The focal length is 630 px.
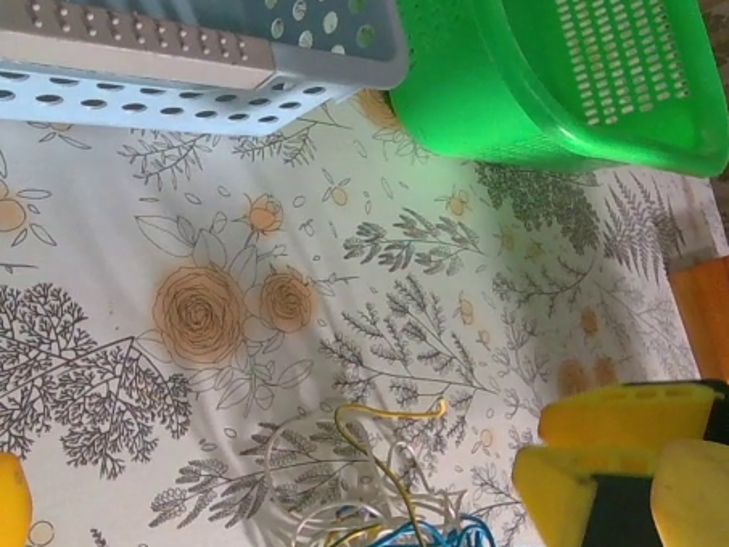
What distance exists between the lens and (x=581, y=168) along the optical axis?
1.357 ft

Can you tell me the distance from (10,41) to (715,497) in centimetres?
15.9

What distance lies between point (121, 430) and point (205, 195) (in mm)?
98

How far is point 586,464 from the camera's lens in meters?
0.202

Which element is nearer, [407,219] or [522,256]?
[407,219]

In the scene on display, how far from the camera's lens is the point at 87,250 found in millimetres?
217

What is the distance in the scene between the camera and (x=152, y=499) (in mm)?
213

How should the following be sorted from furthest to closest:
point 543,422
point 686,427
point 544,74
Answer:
point 544,74 → point 543,422 → point 686,427

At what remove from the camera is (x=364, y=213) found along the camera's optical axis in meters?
0.315

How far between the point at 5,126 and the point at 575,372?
1.135ft

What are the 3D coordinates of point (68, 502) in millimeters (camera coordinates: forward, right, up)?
(195, -94, -73)

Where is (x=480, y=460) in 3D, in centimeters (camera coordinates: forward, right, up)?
(32.8, 5.9, -9.6)

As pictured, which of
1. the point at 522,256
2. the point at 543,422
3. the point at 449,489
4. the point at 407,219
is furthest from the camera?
the point at 522,256

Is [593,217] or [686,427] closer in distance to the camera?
[686,427]

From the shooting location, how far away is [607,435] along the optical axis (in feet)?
0.831

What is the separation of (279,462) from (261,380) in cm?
3.3

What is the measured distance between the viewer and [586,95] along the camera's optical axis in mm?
472

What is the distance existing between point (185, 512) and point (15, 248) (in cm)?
10.8

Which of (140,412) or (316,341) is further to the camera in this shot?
(316,341)

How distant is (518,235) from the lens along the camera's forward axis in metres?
0.404

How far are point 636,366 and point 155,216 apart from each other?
0.368m

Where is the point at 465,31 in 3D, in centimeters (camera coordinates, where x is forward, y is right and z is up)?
(27.8, 4.5, 10.8)

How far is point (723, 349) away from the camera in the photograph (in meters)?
0.533
